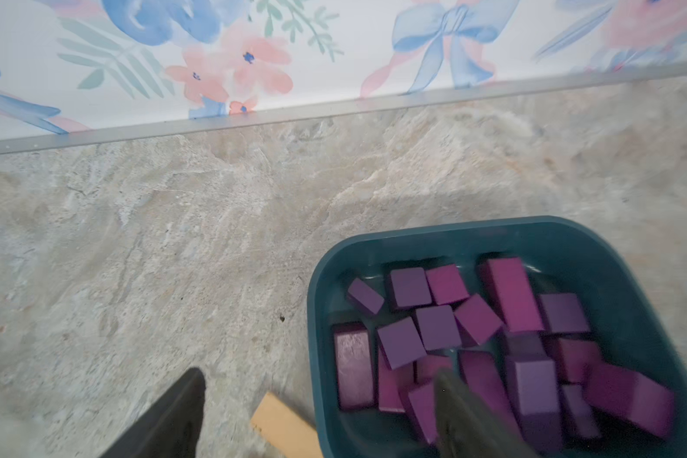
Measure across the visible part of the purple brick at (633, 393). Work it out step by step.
Real size ~ 3.0 cm
Opposite edges: (622, 419), (642, 375)
Size in pixels = sqrt((642 - 622)**2 + (419 - 375)**2) = 48 px
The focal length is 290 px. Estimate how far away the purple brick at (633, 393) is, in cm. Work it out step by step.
Distance from the camera = focal length * real size / size in pixels = 290 * 3.0 / 48 = 18.1 cm
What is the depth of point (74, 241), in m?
0.302
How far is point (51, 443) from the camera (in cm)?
22.9
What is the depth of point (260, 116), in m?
0.380
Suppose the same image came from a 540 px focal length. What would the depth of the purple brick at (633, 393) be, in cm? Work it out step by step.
Distance from the camera = focal length * real size / size in pixels = 540 * 3.0 / 48 = 33.8 cm
